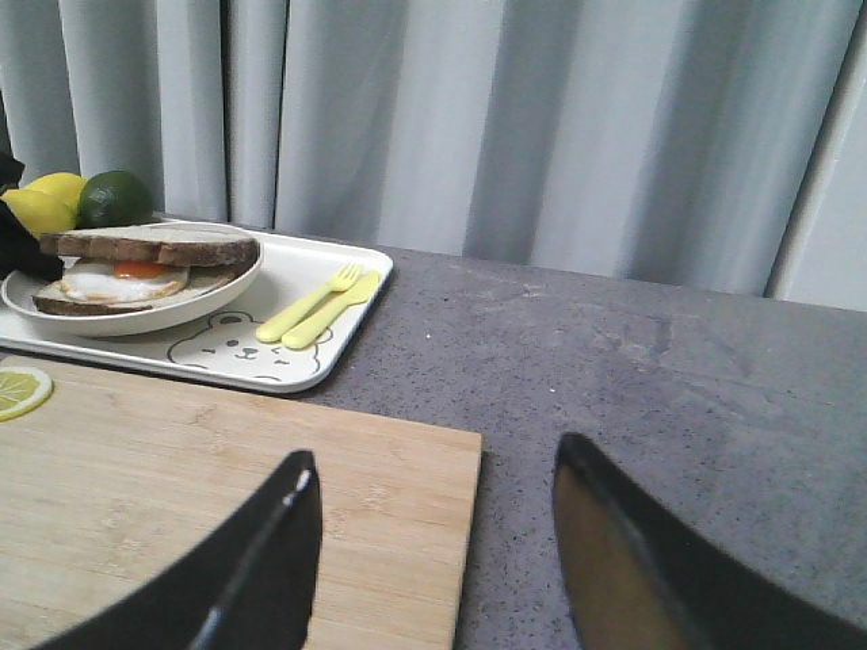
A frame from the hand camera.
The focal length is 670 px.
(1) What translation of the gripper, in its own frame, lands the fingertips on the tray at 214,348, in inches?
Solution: Left: 6.7 in, down: 5.4 in and forward: 14.7 in
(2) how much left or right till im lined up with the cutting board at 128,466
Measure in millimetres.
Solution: Left: 171 mm
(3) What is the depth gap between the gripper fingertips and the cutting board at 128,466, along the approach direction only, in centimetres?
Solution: 21.8 cm
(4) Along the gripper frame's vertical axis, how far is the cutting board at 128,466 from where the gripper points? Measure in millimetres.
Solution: Down: 141 mm
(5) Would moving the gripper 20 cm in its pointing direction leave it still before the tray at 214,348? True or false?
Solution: True
